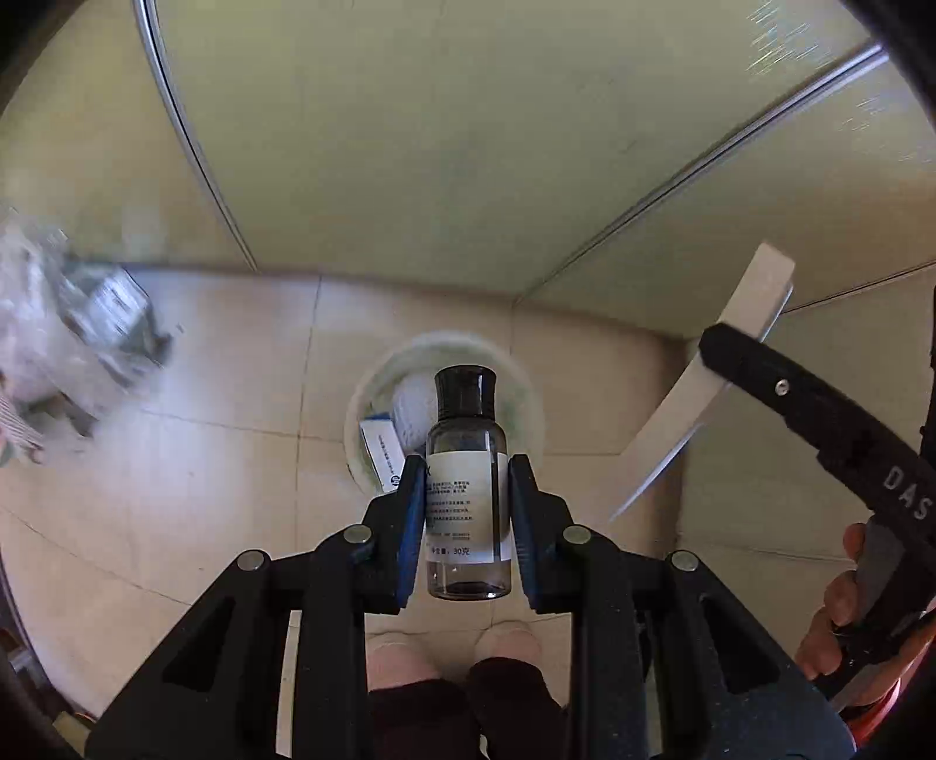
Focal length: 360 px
depth of the small bottle at [466, 447] - 108 mm
object width the small bottle at [466, 447] - 24 mm
